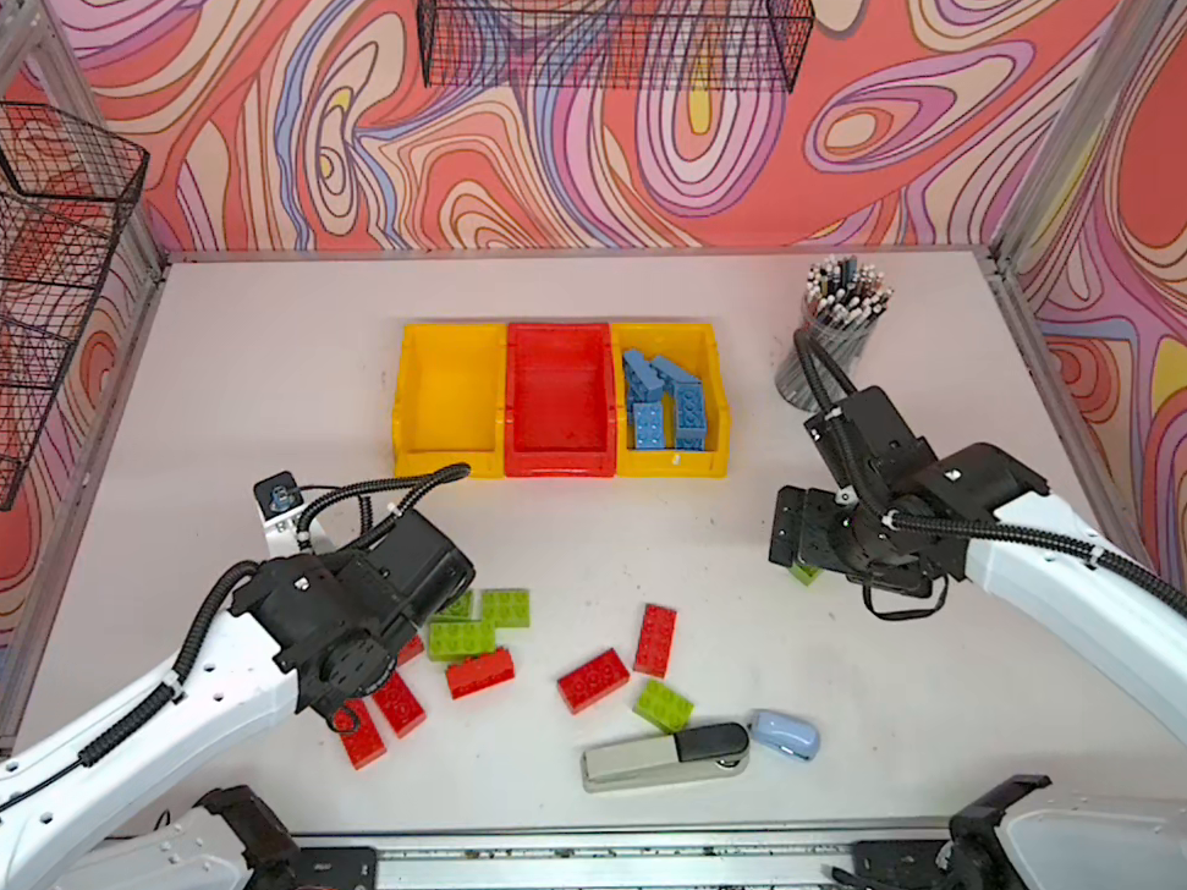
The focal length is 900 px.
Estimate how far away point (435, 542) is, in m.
0.615
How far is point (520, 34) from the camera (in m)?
1.056
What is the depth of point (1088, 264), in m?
1.119
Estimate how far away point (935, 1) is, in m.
1.025
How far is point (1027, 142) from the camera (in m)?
1.166
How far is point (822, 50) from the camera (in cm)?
105.6
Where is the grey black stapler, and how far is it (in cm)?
(701, 750), 77.7 cm
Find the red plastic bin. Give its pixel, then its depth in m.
(561, 378), 1.121 m
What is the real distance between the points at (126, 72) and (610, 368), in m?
0.667
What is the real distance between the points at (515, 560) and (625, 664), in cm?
17.0
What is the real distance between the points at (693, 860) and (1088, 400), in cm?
74.7
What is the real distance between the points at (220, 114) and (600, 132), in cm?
47.7
